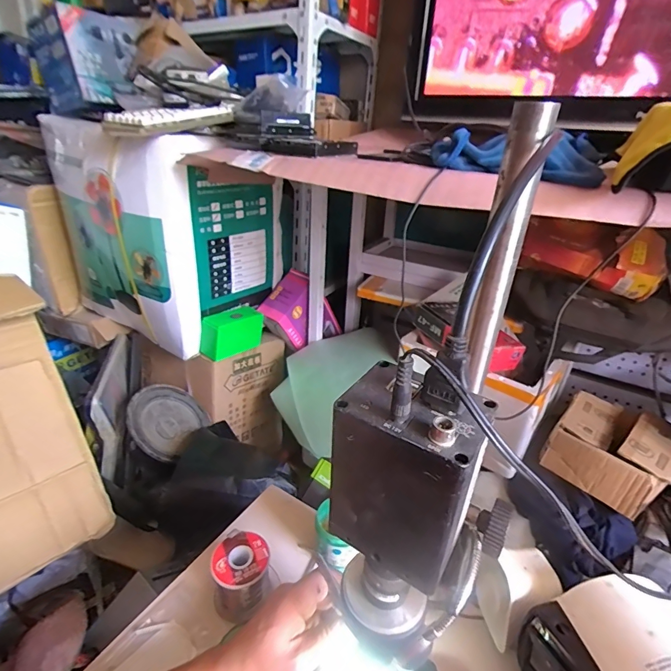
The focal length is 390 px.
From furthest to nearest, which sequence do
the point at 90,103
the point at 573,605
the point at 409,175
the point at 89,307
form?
the point at 89,307, the point at 90,103, the point at 409,175, the point at 573,605

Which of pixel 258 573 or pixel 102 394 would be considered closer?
pixel 258 573

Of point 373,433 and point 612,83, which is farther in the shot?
point 612,83

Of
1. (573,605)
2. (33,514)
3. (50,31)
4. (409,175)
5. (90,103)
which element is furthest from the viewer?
(90,103)

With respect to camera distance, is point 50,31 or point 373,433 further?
point 50,31

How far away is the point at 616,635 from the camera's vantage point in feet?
1.056

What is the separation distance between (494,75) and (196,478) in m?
1.092

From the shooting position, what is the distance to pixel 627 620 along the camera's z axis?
32.6cm

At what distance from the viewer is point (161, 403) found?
95.9 cm

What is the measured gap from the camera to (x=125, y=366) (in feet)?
3.376

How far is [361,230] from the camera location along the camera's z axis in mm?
1152

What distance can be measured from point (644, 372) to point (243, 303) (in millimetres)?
1133

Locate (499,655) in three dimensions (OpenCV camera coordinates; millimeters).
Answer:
(173, 338, 415)

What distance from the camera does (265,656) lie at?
1.108ft

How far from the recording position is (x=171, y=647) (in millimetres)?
415

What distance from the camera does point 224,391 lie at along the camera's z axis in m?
1.014

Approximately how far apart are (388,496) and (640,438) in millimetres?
860

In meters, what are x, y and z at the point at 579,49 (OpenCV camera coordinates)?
(0.507, -0.594, 0.818)

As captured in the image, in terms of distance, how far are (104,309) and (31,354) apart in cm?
40.7

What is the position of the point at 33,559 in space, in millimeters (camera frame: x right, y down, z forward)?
(-462, 342, 603)

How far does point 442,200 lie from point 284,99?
1.381 feet

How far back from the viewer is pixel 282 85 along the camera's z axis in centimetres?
74.2

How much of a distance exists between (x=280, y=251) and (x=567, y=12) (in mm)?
803
